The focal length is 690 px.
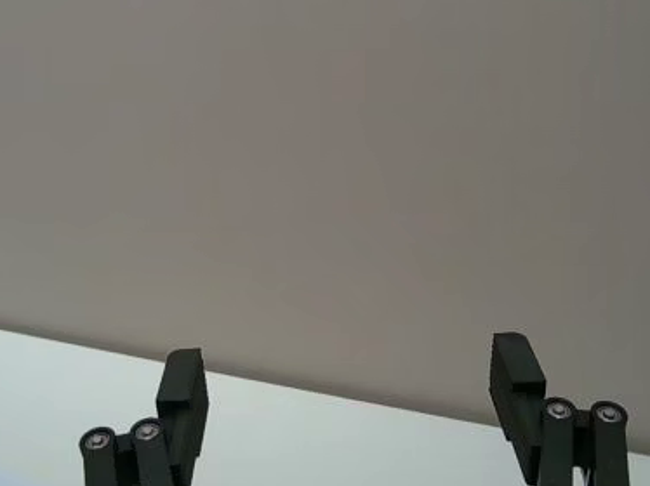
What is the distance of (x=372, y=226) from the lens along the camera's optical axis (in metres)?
0.414

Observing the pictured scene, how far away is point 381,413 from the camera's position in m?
0.463

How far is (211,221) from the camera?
44.6 centimetres

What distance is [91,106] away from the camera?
42.7cm

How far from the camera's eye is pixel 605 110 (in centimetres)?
34.4

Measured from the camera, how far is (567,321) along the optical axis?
1.345 feet

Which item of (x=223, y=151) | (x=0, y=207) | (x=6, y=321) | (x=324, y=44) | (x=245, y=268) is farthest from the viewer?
(x=6, y=321)

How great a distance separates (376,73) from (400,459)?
233 millimetres

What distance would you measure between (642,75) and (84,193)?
35.0cm

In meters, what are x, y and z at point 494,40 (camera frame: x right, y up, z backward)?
(0.087, 0.104, -0.342)

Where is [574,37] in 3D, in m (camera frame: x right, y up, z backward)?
(0.124, 0.102, -0.330)

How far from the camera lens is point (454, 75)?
1.167 feet

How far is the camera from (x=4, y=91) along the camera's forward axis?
0.440 m

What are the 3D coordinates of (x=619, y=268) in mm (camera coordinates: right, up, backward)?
(165, -14, -384)

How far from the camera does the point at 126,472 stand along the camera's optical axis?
0.462ft

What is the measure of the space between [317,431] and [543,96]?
0.819ft

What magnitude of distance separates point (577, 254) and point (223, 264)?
22.3 cm

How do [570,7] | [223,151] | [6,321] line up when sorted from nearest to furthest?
[570,7], [223,151], [6,321]

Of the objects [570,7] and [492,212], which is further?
[492,212]

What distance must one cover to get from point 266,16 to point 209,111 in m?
0.071

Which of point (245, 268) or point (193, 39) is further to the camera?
point (245, 268)

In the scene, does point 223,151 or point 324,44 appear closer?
point 324,44

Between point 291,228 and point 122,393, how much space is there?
169 mm
